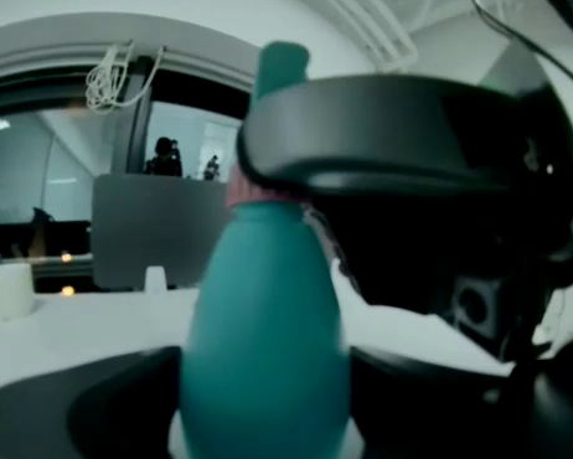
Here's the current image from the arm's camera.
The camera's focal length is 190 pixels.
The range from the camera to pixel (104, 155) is 0.613 m.
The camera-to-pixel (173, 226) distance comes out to 0.350 m.
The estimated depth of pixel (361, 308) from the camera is 0.320 m.
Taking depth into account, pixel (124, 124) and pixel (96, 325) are 0.795 m apart.
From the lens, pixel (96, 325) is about 0.152 m away.
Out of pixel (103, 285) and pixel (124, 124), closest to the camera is pixel (103, 285).
